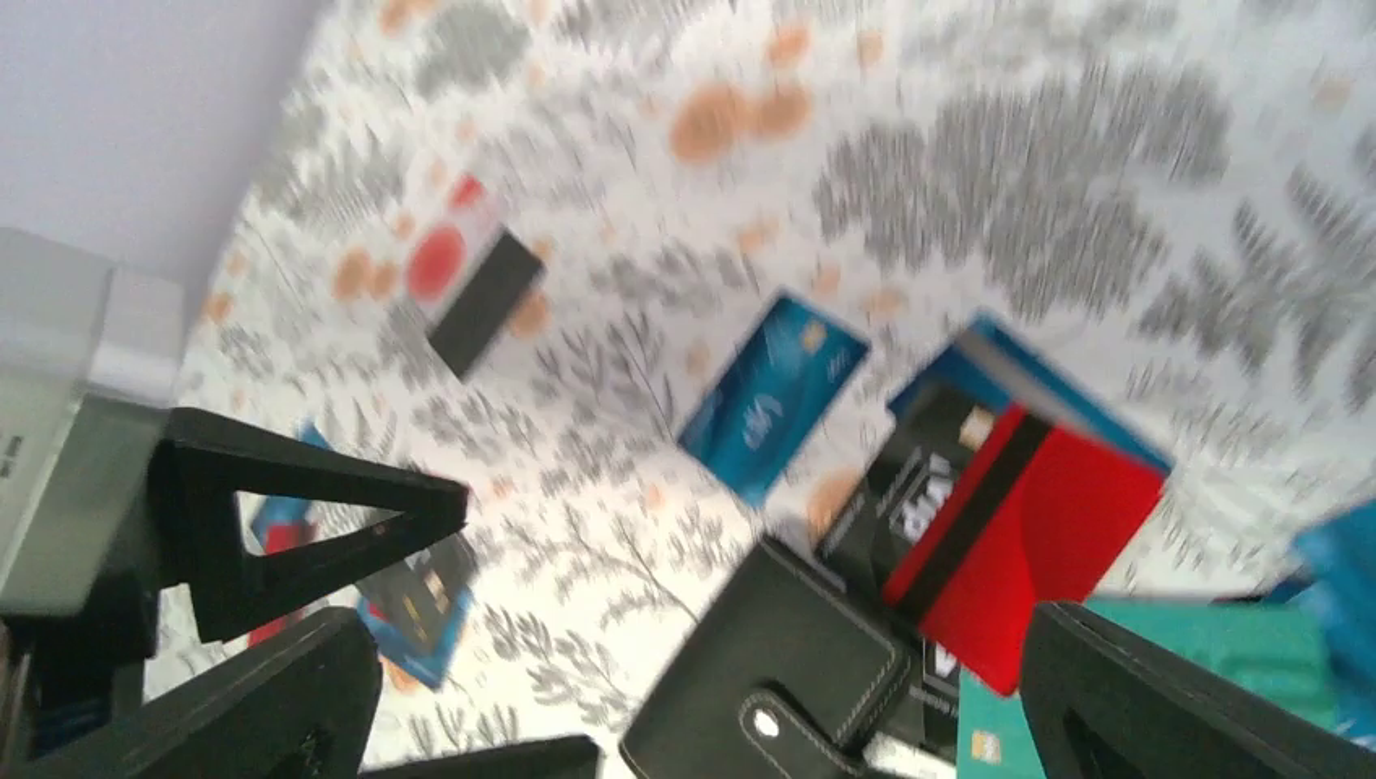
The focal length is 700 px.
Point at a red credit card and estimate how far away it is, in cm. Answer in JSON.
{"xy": [1053, 499], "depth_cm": 23.8}
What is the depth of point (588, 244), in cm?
38.5
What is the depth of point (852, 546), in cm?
27.0
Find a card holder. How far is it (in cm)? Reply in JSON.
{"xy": [771, 698], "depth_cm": 24.7}
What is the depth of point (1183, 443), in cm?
22.6
